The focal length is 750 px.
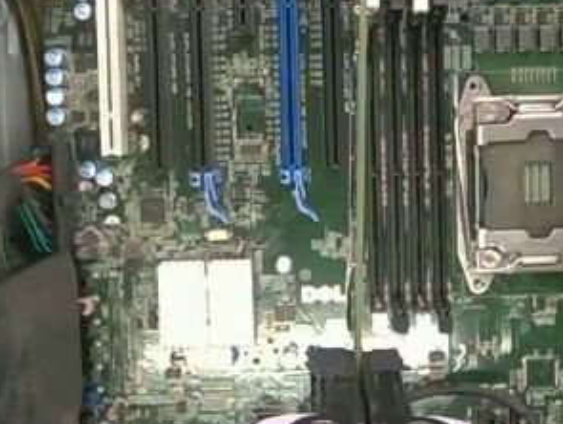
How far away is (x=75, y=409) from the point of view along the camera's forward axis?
0.345 metres

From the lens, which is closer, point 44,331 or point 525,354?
point 44,331

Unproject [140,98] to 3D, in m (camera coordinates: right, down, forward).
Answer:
(-0.066, -0.054, 0.354)

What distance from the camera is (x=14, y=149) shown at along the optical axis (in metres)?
0.341

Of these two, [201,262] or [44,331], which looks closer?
[44,331]

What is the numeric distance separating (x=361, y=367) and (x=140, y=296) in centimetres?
23.7

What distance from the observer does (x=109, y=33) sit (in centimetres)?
34.1

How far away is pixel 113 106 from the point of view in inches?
13.51

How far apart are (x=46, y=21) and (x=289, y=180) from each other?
0.136 meters

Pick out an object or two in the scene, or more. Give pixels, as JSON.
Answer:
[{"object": "ram", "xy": [365, 149]}]

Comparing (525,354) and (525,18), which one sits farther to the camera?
(525,354)

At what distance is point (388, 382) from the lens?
0.450ft

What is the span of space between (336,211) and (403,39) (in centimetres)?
8.7

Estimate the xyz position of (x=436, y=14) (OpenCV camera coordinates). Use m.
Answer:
(0.071, -0.091, 0.334)

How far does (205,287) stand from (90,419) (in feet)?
0.278

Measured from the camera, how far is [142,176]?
361mm

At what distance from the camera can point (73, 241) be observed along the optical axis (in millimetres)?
355

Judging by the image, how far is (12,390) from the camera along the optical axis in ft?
0.912
